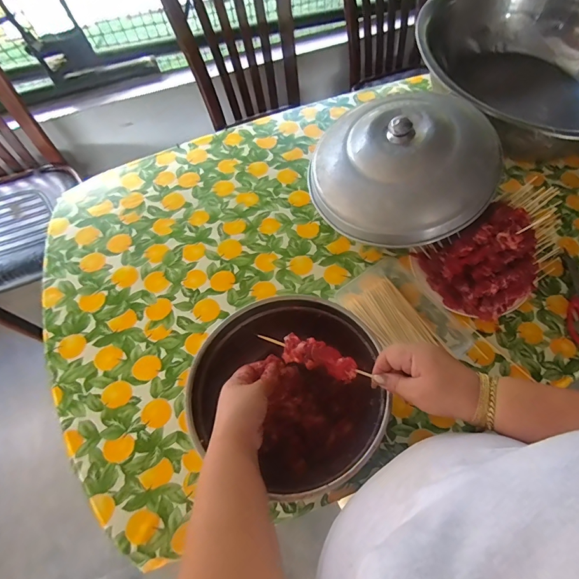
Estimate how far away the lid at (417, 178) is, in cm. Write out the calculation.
Edges: (308, 170), (503, 169)
Physical size ≈ 36.4 cm
Size in the image = √((503 - 308)² + (170 - 169)²) = 195 px
Focal length ≈ 360 px
Distance = focal length × physical size / size in the image = 360 × 36.4 / 195 = 67.2 cm
